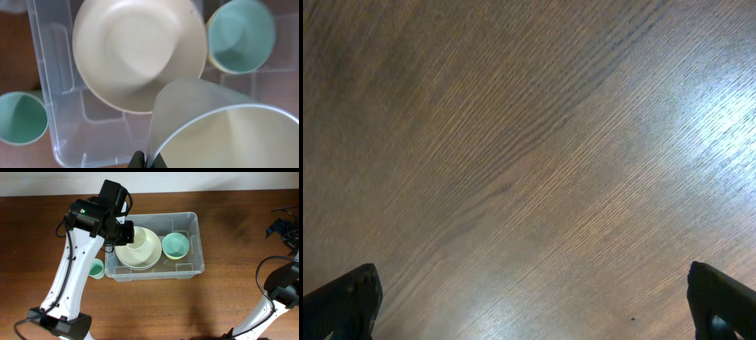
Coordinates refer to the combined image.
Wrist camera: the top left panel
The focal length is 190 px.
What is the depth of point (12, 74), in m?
0.33
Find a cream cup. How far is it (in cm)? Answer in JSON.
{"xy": [230, 151], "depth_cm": 14.6}
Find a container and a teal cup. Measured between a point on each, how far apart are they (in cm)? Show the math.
Container: at (49, 117), depth ≈ 22.0 cm
Teal cup: at (17, 118), depth ≈ 30.2 cm
Gap across the image ≈ 9.6 cm
Depth gap = 30.2 − 22.0 = 8.2 cm
Straight-line distance = √(gap across the image² + depth gap²) = √(9.6² + 8.2²) = 12.6 cm
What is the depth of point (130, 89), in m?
0.33
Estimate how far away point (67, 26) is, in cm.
32.3
